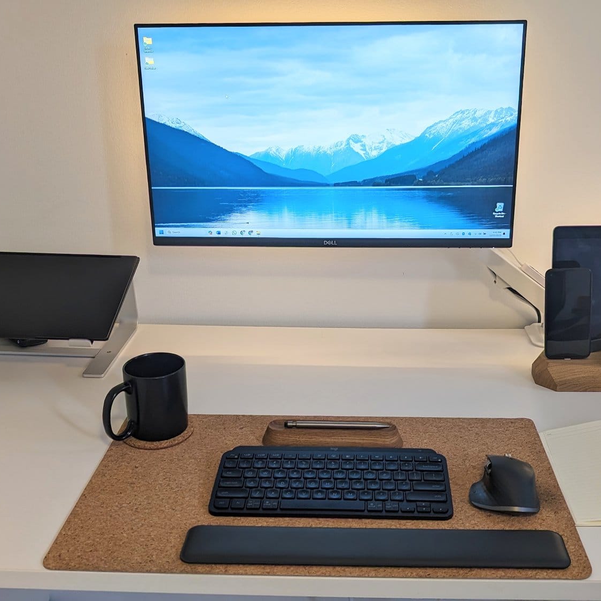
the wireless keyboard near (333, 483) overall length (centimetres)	28.8
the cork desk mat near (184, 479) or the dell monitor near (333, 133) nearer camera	cork desk mat
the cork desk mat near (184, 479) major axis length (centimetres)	60.5
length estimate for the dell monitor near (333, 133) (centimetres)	59.1
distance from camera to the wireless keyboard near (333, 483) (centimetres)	112.6
